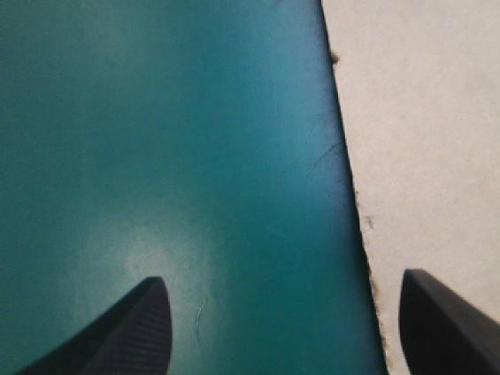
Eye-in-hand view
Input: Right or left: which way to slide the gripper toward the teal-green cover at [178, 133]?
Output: left
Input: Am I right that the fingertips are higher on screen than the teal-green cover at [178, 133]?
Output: no
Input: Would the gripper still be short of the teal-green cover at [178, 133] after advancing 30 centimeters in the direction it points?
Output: no
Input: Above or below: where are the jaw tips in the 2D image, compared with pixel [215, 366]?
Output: above
